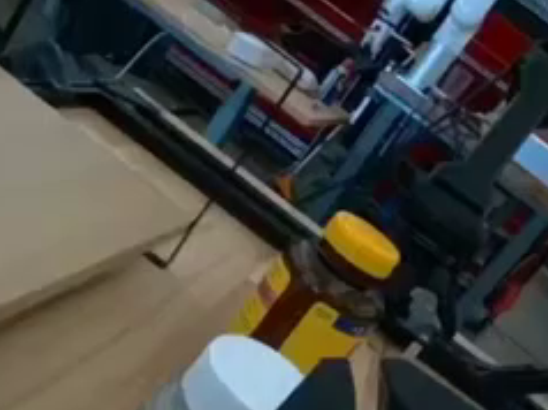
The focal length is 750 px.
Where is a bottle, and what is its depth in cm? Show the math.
Pixel: (311, 309)
Edge pixels: (274, 260), (373, 326)
Span in pixels = √((373 - 274)² + (326 - 260)²) = 119 px
Actual span ≈ 7.2 cm
Distance from the camera = focal length × actual span / span in pixels = 750 × 7.2 / 119 = 45.4 cm
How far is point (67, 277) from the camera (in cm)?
38.4
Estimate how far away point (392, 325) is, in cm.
75.9
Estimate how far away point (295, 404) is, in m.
0.088
